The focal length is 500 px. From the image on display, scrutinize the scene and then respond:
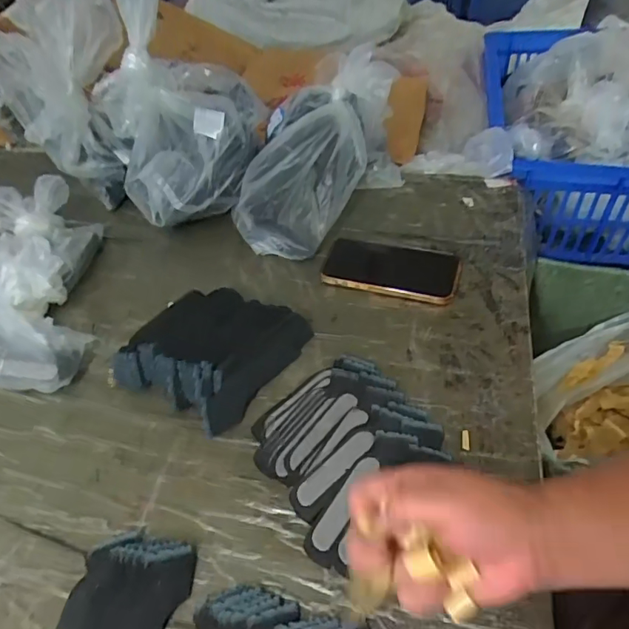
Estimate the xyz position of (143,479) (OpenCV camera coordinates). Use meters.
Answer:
(-0.144, 0.140, 0.424)

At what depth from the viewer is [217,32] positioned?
887 mm

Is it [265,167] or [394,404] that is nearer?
[394,404]

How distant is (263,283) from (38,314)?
24.3 cm

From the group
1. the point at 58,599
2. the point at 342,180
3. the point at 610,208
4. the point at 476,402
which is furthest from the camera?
the point at 610,208

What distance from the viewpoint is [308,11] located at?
1.034 metres

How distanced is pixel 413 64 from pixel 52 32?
661mm

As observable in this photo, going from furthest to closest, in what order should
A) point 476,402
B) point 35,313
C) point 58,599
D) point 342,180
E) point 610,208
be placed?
point 610,208 > point 342,180 > point 35,313 > point 476,402 > point 58,599

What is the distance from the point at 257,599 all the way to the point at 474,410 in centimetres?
22.9

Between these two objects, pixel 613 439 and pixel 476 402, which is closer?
pixel 476 402

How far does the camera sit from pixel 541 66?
2.823ft

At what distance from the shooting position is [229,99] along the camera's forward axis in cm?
62.1

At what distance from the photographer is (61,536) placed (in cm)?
39.8

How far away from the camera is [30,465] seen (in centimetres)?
44.2

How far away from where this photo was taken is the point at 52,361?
0.478 meters

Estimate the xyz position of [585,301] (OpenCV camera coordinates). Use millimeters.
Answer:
(389, -19, 720)

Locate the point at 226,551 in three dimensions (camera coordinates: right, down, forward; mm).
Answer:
(-66, 179, 378)

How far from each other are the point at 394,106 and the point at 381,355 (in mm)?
580

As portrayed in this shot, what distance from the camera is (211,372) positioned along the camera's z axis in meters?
0.445

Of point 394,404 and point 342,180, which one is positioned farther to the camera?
point 342,180

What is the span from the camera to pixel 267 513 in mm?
395

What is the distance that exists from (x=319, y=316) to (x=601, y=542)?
0.317 metres

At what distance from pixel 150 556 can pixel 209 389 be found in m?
0.137
